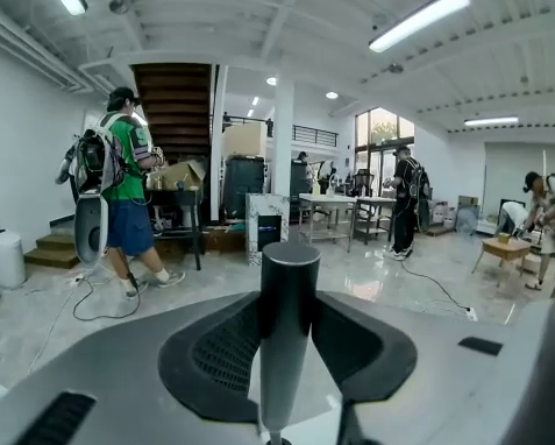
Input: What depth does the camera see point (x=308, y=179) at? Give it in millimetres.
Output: 2904 mm
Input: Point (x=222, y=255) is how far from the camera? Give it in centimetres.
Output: 225.1 cm
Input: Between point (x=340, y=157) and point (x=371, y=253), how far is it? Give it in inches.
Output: 217.9 in
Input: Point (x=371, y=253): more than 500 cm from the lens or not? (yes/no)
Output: no
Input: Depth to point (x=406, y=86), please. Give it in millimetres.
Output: 2223 mm
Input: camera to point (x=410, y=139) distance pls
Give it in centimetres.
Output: 501.9 cm
